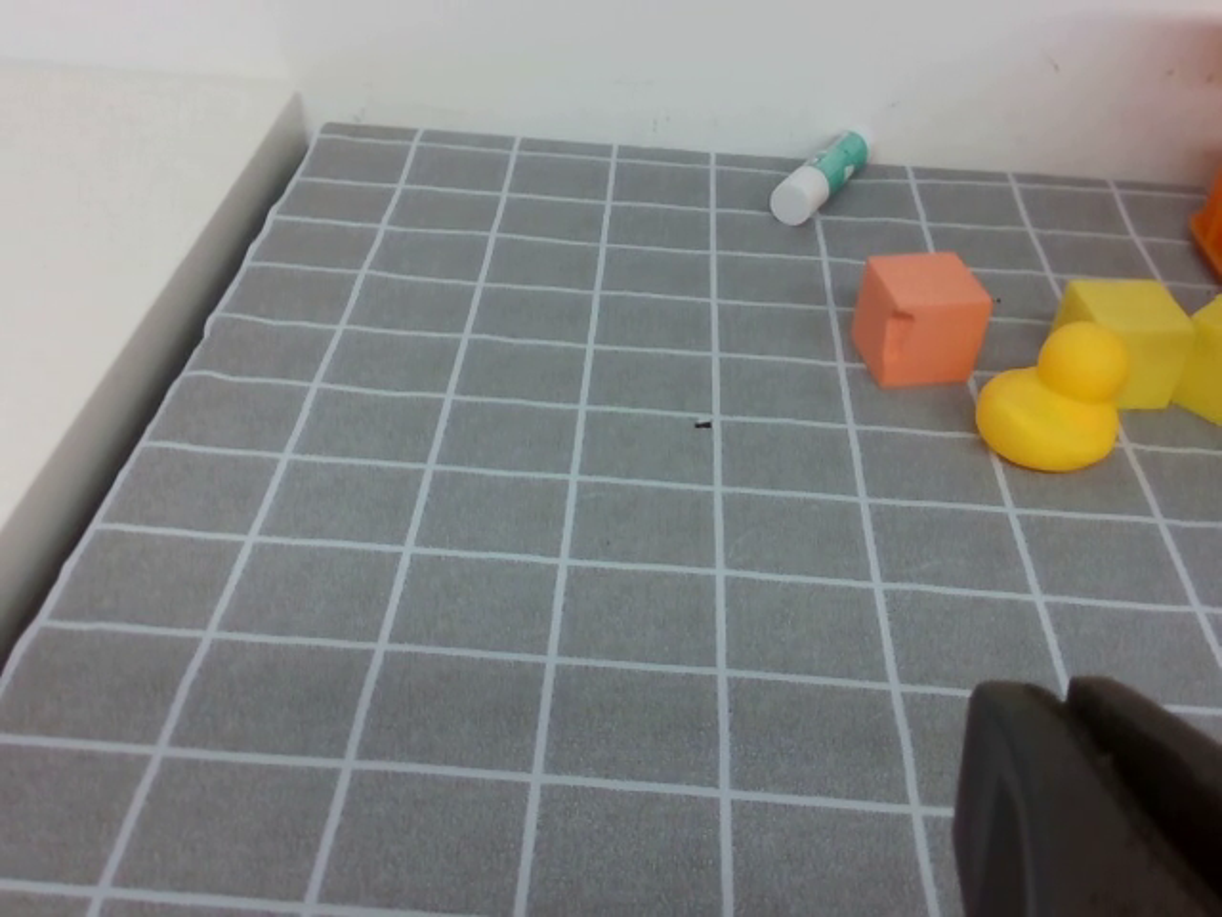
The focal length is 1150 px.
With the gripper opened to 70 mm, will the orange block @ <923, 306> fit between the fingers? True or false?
True

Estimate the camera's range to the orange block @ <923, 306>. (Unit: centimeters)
42.1 cm

